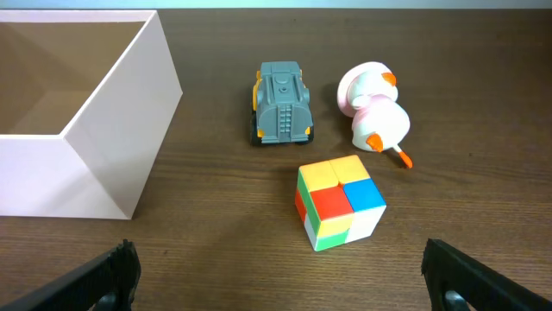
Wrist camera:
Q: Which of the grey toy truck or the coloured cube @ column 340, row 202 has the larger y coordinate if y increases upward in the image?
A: the grey toy truck
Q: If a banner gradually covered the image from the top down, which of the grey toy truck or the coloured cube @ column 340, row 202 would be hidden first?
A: the grey toy truck
